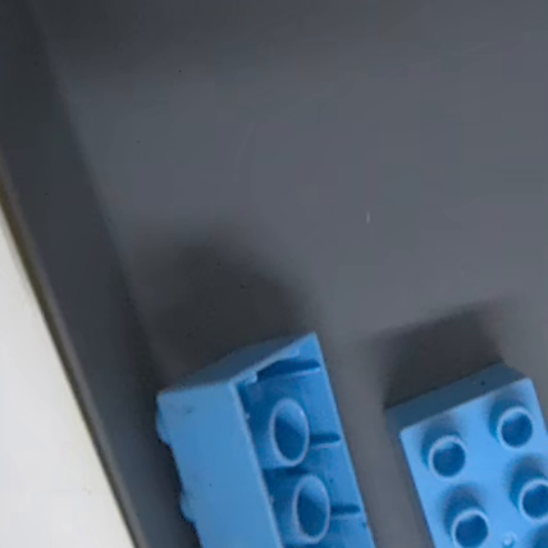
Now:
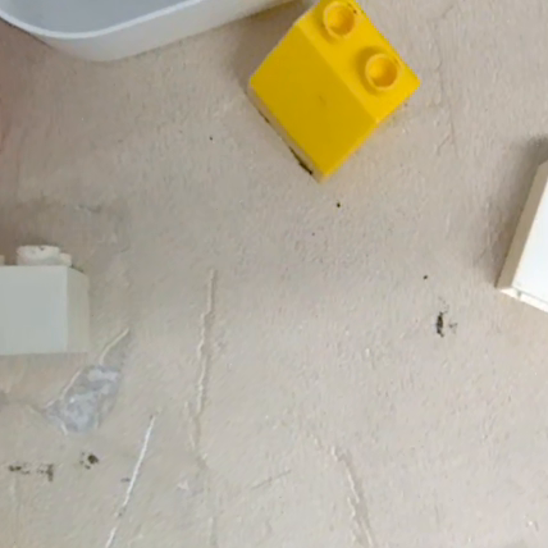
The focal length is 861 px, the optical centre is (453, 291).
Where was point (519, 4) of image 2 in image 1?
out of view
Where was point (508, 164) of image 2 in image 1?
out of view
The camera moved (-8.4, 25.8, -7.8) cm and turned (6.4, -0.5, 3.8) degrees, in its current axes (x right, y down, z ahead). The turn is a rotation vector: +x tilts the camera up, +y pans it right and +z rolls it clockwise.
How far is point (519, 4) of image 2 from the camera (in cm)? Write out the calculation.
In image 1: out of view, so can't triangulate
Depth ≈ 26.3 cm
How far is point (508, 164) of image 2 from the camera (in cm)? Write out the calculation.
In image 1: out of view, so can't triangulate
Depth ≈ 25.9 cm
